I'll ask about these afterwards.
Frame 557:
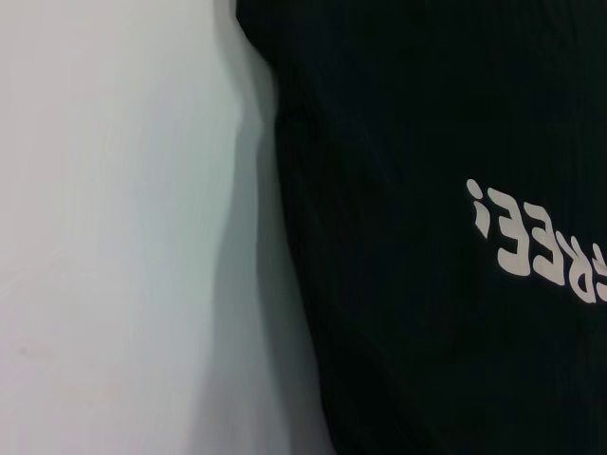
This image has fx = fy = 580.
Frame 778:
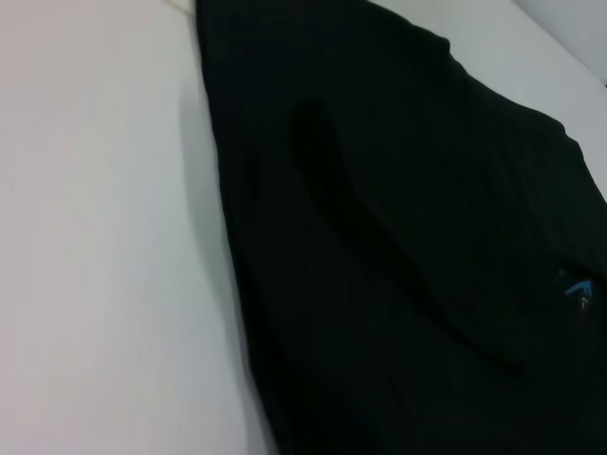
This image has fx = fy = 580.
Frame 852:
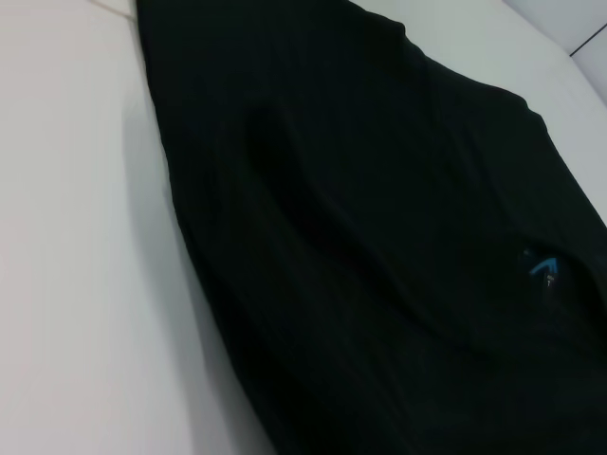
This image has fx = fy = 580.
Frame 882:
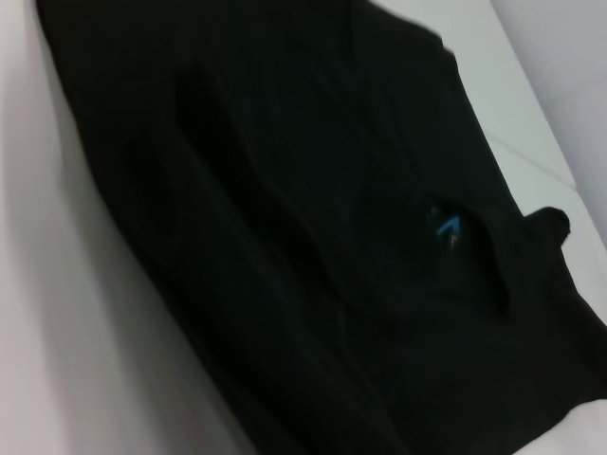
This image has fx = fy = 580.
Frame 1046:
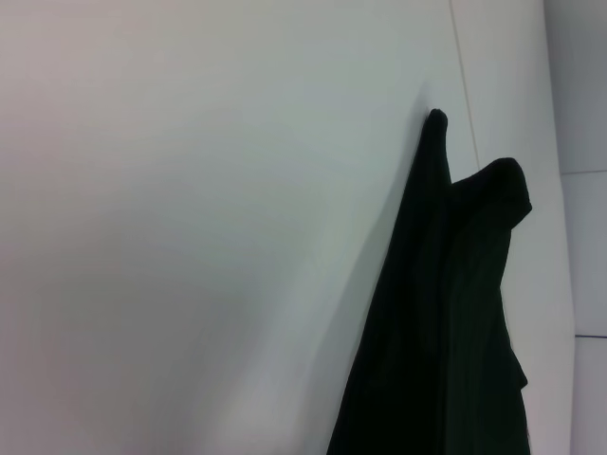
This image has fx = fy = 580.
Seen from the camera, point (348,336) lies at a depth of 9 inches.
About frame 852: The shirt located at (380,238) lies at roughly 13 inches from the camera.
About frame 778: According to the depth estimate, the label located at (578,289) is 17 inches from the camera.
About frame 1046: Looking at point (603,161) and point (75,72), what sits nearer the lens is point (75,72).
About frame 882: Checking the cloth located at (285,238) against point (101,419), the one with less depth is point (101,419).
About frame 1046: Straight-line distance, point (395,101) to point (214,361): 7 inches.
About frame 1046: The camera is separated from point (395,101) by 11 inches.
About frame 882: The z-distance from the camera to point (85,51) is 10 inches.
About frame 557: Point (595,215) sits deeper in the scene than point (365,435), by 9 inches.
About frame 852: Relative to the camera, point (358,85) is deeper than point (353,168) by 3 inches.
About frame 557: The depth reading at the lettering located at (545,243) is 15 inches.
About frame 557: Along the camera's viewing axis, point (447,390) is 10 inches out.
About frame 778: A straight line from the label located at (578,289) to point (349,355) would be 11 inches long.
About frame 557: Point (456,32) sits 15 inches from the camera.
